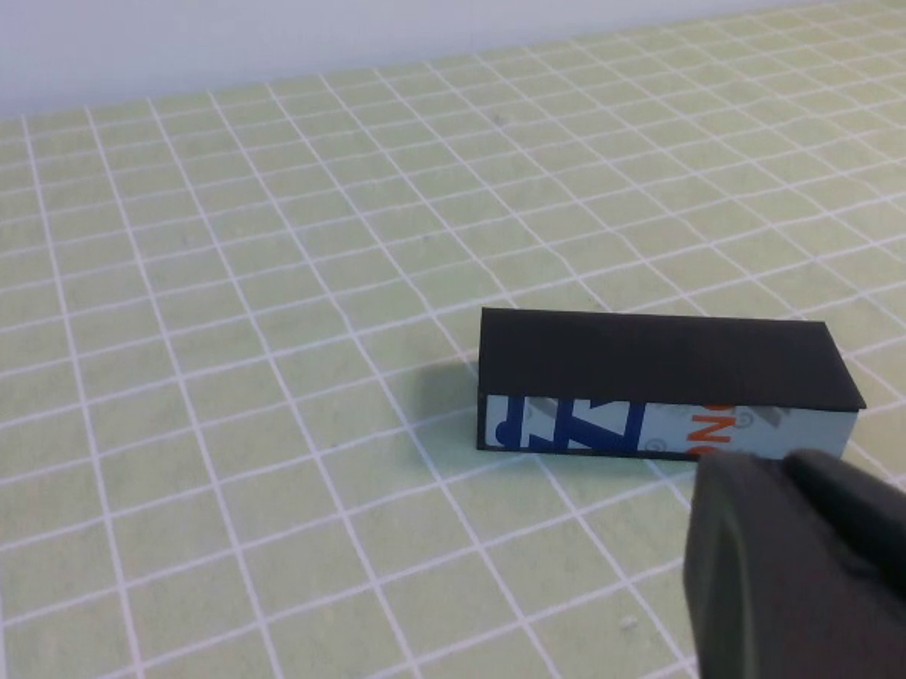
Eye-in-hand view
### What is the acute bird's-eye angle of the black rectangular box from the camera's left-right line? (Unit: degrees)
3°

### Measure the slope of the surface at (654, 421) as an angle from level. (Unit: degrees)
86°

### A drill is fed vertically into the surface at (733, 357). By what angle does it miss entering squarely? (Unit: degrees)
1°

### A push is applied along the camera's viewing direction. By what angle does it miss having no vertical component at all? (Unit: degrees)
39°

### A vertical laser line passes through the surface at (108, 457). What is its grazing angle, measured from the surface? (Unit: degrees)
90°

